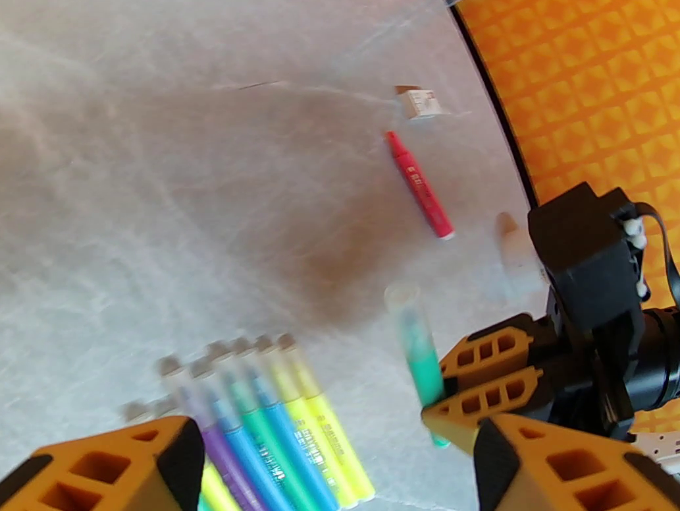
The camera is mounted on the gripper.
If a tool sits on the right side of the red marker at pixel 405,163 in the camera's view and pushes it sideways, will the red marker at pixel 405,163 move away from the gripper?
[A] no [B] yes
Answer: A
Should a stitched panorama frame go on the left or right edge to reveal more space on the side of the gripper opposite the red marker at pixel 405,163?
[A] left [B] right
Answer: A
